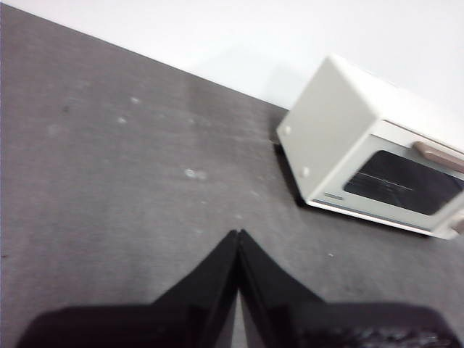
end effector to the tan bar handle at (429, 152) axial: 32.7 cm
fingertip-to-tan bar handle at (429, 152) lateral offset: 26.0 cm right
